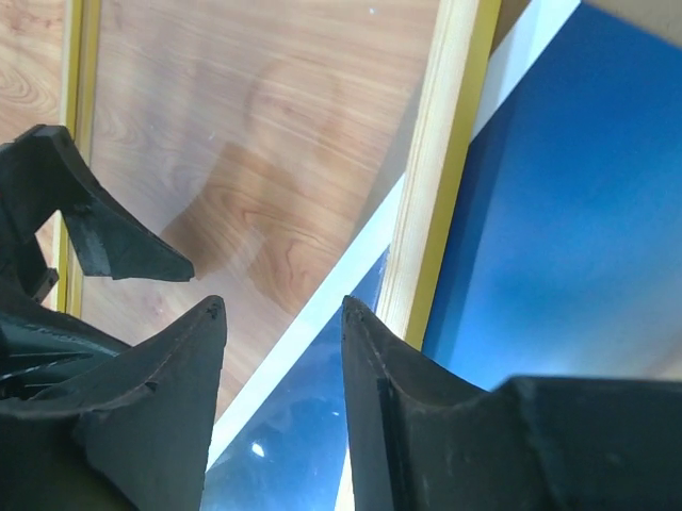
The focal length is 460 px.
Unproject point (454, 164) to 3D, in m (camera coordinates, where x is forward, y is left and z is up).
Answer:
(0.198, -0.047, 0.038)

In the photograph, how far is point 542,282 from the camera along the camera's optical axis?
184mm

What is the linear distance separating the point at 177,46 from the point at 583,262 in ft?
0.905

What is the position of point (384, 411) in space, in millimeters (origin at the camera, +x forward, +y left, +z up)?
(63, -6, -21)

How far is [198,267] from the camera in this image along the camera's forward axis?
30.5 centimetres

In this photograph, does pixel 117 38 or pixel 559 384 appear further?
pixel 117 38

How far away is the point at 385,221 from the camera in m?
0.226

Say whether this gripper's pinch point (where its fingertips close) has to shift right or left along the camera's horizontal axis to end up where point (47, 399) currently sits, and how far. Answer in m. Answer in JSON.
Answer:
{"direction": "left", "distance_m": 0.025}

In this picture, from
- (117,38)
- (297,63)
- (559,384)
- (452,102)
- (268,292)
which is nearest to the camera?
(559,384)

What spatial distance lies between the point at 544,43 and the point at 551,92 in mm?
19

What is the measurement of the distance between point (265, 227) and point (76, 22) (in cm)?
25.6

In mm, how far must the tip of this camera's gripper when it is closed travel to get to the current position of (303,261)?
111

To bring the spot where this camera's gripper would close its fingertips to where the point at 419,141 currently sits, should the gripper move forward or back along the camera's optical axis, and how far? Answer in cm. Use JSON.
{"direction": "forward", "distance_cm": 5.1}

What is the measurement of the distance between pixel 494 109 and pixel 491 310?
82mm

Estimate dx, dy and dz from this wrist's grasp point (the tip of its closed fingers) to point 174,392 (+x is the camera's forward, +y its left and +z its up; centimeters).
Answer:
(-6.2, 1.2, -1.0)

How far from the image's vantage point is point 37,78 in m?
0.404

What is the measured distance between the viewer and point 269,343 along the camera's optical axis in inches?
10.89

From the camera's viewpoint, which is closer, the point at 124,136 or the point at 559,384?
the point at 559,384

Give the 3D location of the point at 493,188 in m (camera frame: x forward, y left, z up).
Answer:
(0.194, -0.062, 0.027)

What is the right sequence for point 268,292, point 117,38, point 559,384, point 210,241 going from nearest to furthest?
point 559,384, point 268,292, point 210,241, point 117,38

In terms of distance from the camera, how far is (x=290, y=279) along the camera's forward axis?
0.866 ft

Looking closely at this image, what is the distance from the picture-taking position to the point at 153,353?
9.2 cm

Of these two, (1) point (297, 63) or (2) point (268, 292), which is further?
(2) point (268, 292)

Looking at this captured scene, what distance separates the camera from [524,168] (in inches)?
7.37

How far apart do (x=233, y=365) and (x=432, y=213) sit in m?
0.170

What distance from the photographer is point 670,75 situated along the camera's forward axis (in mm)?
162

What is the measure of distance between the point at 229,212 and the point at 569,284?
0.193 meters
